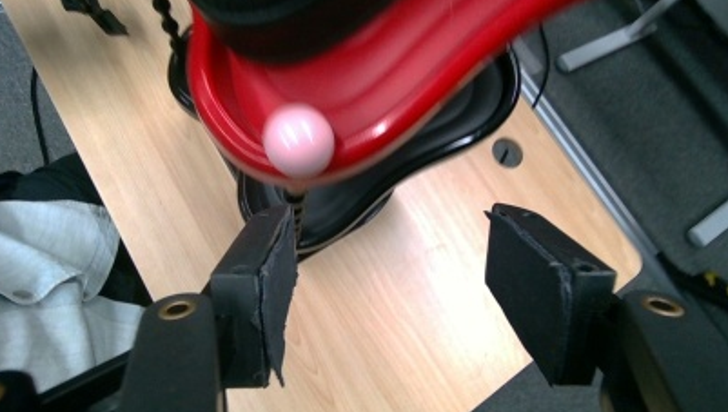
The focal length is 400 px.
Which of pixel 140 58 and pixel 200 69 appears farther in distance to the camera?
pixel 140 58

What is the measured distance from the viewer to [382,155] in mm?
201

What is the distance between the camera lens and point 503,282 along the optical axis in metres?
0.092

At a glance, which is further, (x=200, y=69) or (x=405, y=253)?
(x=405, y=253)

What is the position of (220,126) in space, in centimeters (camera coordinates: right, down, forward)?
(-7.5, -4.2, 20.5)

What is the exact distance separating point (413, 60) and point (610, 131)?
1.578 metres

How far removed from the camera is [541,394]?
115.0 centimetres

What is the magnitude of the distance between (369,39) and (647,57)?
188.3cm

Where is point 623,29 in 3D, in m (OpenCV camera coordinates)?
(1.026, -0.696, 1.559)

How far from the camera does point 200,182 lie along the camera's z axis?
501 mm

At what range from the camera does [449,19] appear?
19.6 centimetres

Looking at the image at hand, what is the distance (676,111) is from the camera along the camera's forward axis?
1549 millimetres

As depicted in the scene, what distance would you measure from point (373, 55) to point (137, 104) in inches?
17.36

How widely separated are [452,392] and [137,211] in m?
0.447

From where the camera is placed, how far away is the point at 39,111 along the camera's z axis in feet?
3.470

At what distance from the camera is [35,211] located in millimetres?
507

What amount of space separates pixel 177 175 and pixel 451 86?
1.362ft

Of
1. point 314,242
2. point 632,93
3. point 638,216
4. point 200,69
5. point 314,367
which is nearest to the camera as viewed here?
point 200,69

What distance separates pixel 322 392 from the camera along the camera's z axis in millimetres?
458

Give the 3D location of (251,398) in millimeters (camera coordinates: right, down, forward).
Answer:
(-127, 218, 444)

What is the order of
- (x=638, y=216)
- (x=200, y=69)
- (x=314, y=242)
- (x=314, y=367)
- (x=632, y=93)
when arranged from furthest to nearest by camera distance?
(x=632, y=93), (x=638, y=216), (x=314, y=367), (x=314, y=242), (x=200, y=69)

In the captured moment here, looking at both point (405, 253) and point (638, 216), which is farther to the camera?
point (638, 216)

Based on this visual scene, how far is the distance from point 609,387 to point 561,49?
5.861ft
